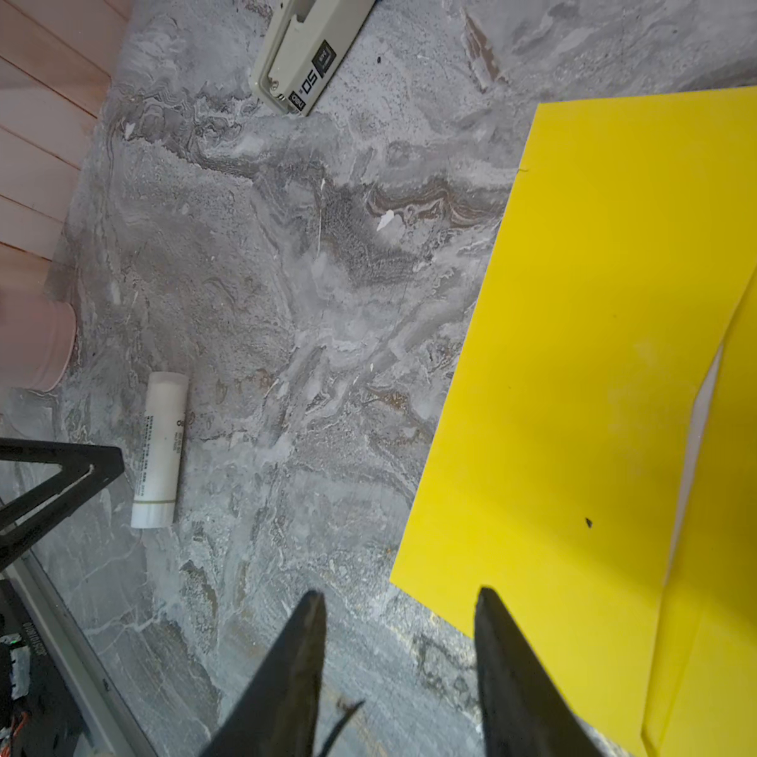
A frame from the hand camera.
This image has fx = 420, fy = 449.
Prompt: How far forward until the jaws are level with the stapler near (315,27)? (Unit: cm)
Response: ~26.4 cm.

Prompt: lateral/vertical alignment correction for the stapler near (315,27)
(Unit: cm)
Response: 4.7 cm to the left / 14.8 cm up.

Prompt: What distance along the pointing axis separates the jaws from the white glue stick near (155,498)? (Unit: cm)
Response: ~15.3 cm.

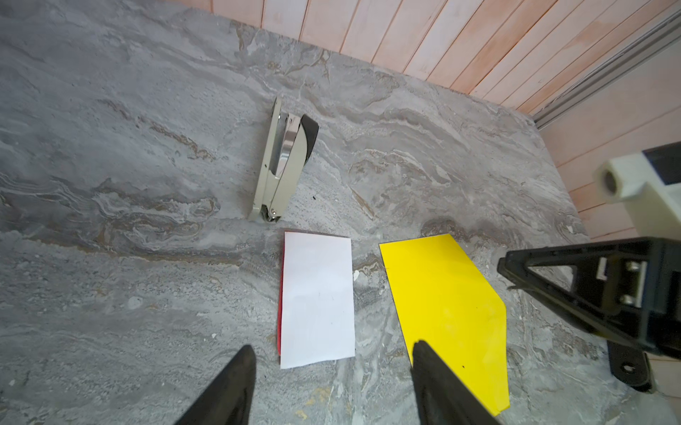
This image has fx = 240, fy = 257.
Prompt: How far forward until the jaws are level with the yellow envelope near (450,307)? (Unit: cm)
Response: ~17.7 cm.

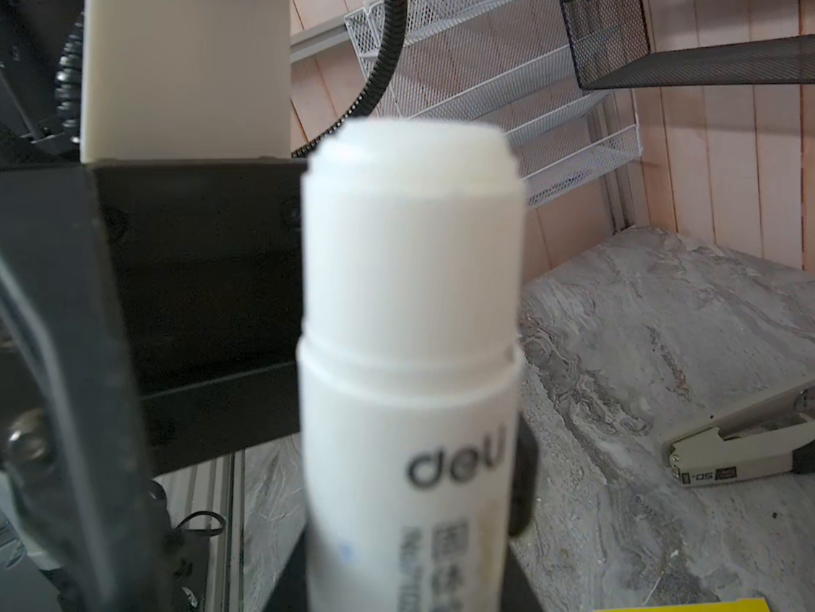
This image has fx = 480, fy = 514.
Prompt: How far forward until the jaws are level with the grey stapler near (712,456)? (Unit: cm)
Response: ~21.5 cm.

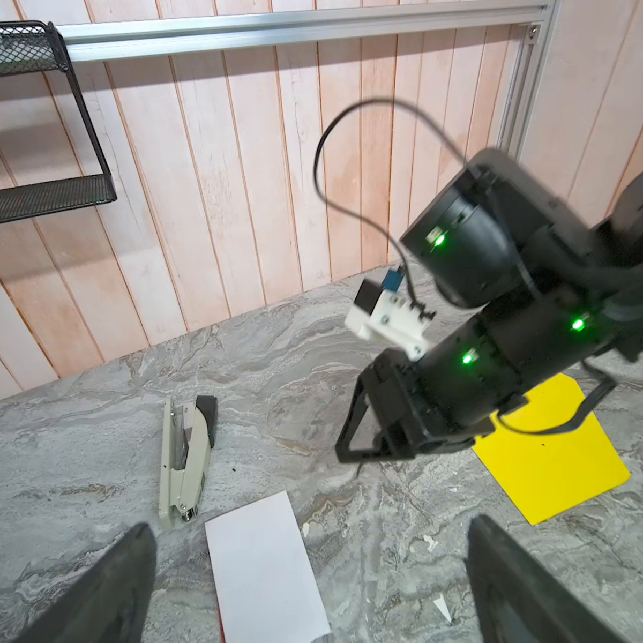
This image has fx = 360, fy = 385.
Prompt: How far forward until the jaws are level with the yellow envelope near (552,472)? (Unit: cm)
Response: ~21.4 cm.

